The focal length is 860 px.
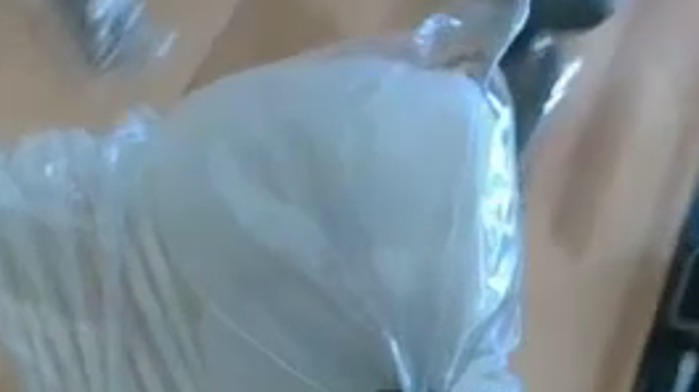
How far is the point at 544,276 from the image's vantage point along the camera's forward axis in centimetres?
34.4

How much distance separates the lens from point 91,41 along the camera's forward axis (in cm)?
24.5

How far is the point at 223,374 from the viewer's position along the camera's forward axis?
0.412 ft

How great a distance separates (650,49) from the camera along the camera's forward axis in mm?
411

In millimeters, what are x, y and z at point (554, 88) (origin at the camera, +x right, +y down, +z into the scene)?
(85, -44, 363)

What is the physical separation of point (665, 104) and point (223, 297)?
0.338 m

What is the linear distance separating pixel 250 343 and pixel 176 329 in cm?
1.3

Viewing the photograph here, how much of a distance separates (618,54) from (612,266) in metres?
0.098

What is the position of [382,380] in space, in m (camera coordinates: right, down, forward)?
(0.004, 0.025, 0.114)

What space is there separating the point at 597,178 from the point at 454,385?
0.280 metres

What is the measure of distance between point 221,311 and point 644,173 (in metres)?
0.311

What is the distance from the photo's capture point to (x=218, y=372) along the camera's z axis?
126 mm

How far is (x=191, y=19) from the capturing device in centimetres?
26.6

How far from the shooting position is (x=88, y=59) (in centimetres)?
24.4

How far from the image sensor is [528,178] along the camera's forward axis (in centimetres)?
34.7

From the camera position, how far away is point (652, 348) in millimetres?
379

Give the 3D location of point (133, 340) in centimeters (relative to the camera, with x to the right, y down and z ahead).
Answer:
(-3.3, 2.2, 13.1)

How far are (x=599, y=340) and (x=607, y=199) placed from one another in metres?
0.062
